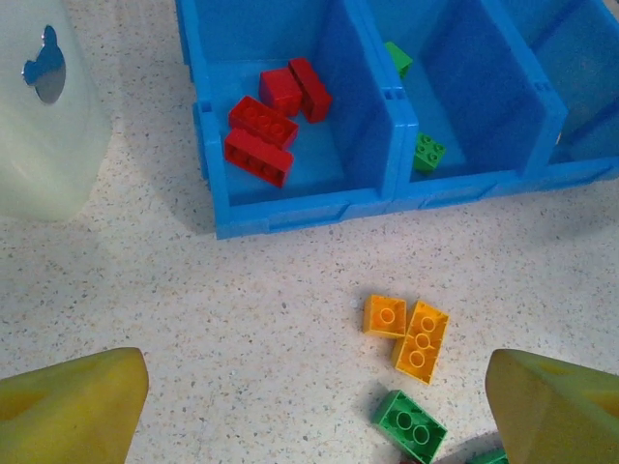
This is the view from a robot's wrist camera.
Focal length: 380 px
As seen in the frame, should the green brick at pixel 428,150 be carried up or down to reach the green lego at pixel 402,62?
up
Alignment check: must the green brick at pixel 428,150 move left or right in the picture to be in line with the fixed gripper?
left
which way should the gripper go, right or left, to give the green lego at pixel 402,62 more room?
left
moving the gripper 70 centimetres forward: do the fingertips end up past the green brick at pixel 428,150?
yes
